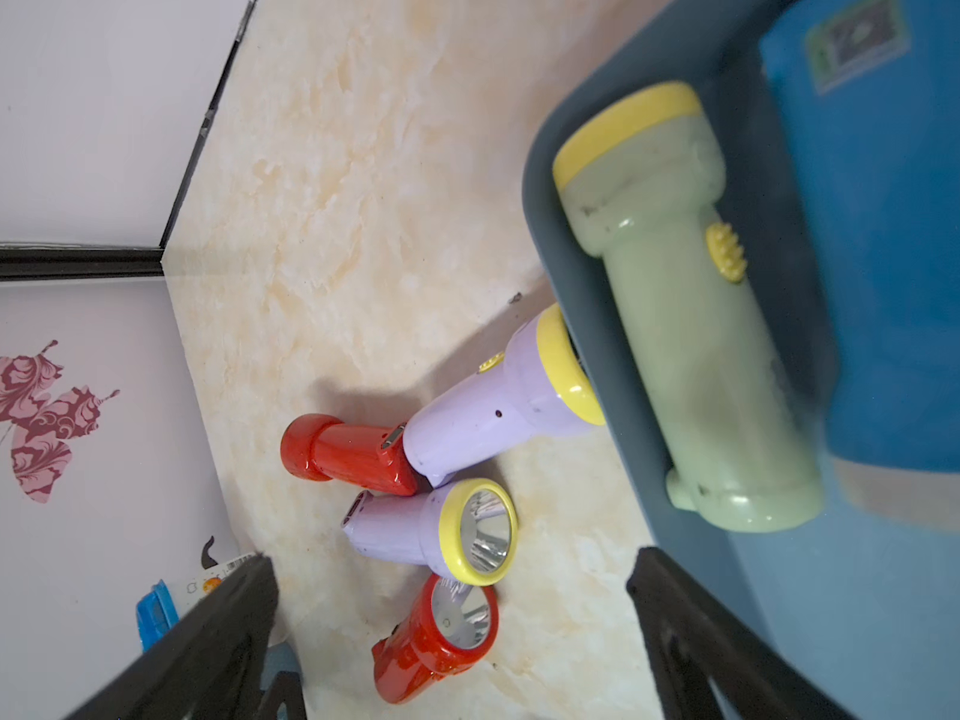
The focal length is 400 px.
**To centre the pale green flashlight at (684, 336), which direction would be productive to pan, left or right?
A: right B: left**
A

**Sliding the camera sideways to centre the pale green flashlight at (684, 336), which way should it move, right or left?
A: right B: left**
A

**In the camera's view, which direction should the gripper travel to get farther from the blue flashlight at (903, 250), right or left?
A: left B: right**
A

**Suppose two copies of the blue flashlight at (903, 250) slid sideways at the same speed in opposite directions. Which way, right or left, is the one that exits the photo last going?
A: right B: left**
B

